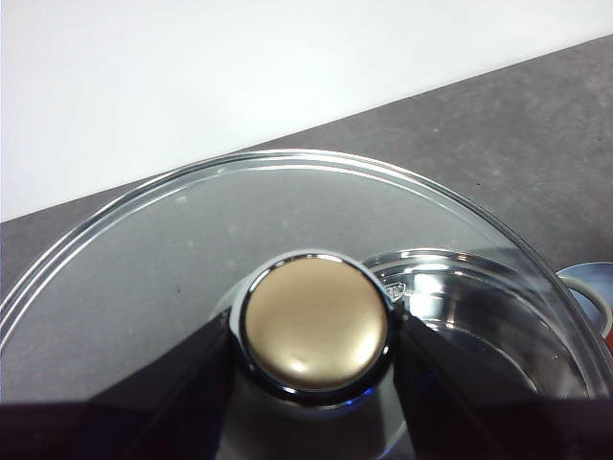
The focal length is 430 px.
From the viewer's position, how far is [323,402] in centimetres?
9.6

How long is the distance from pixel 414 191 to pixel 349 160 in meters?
0.03

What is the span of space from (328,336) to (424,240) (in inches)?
3.74

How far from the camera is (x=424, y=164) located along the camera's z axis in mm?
727

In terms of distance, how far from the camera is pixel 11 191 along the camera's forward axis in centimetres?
71.0

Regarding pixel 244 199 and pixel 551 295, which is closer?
pixel 551 295

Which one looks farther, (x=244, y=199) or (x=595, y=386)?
(x=244, y=199)

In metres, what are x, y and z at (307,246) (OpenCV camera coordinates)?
(-0.003, 0.007, 0.192)

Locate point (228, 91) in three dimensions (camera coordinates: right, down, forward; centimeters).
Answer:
(-14.5, -23.6, 73.9)

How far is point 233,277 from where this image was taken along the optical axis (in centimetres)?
19.8

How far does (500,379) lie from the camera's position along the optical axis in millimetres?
86

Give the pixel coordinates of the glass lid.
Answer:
(172,249)

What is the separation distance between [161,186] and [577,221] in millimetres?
589

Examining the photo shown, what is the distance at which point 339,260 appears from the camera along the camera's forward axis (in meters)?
0.12

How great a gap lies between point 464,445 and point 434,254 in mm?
108

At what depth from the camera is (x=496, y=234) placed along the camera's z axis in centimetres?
17.6

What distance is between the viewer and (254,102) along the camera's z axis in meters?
0.77

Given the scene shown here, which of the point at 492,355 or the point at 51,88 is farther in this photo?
the point at 51,88
